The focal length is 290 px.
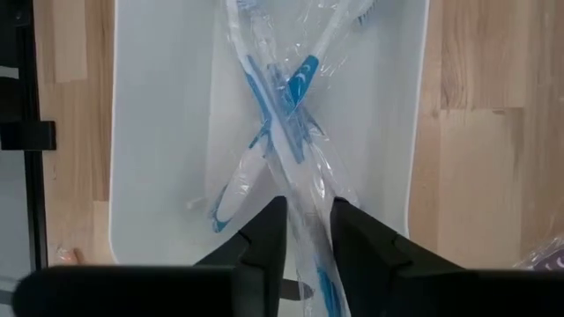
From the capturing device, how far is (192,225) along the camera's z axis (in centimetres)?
19.0

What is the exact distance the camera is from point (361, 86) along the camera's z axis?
0.179 metres

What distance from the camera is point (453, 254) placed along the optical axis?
0.174 meters

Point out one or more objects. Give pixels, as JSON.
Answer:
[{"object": "handle", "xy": [306, 210]}, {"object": "clear-wrapped blue toothbrush", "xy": [284, 132]}]

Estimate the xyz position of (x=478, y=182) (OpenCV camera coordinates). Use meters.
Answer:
(0.116, 0.013, 0.169)

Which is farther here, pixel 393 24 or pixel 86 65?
pixel 86 65

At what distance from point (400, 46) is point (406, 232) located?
0.115m

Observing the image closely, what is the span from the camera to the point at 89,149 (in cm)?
23.7

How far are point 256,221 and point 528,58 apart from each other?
18.1 cm

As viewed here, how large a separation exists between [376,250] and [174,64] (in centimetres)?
15.1

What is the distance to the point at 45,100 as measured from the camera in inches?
9.69

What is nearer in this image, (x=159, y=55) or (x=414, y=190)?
(x=159, y=55)

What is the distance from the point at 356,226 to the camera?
79 millimetres

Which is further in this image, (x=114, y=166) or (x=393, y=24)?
(x=393, y=24)

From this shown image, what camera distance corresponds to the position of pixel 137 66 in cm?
14.0

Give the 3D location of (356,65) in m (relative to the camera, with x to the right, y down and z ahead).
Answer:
(0.046, -0.059, 0.179)

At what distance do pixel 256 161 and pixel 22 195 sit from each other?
0.241m

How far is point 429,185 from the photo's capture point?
17.6cm
